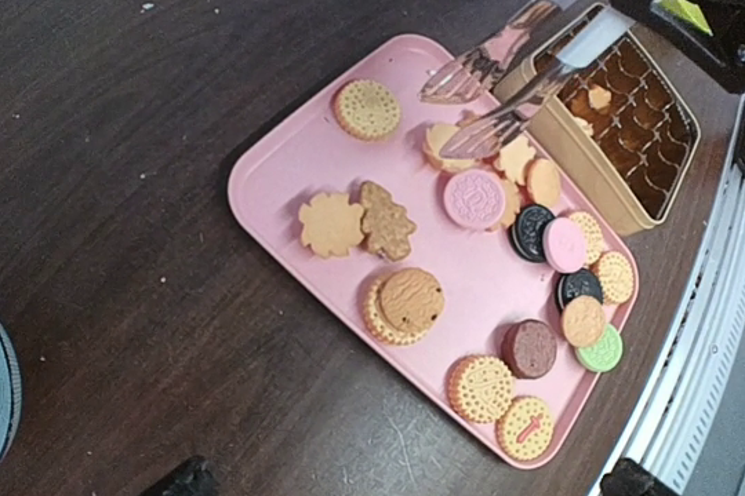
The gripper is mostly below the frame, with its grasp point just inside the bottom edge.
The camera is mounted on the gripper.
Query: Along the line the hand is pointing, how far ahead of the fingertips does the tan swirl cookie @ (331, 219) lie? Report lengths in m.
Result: 0.207 metres
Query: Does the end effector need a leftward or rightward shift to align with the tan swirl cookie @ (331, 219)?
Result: left
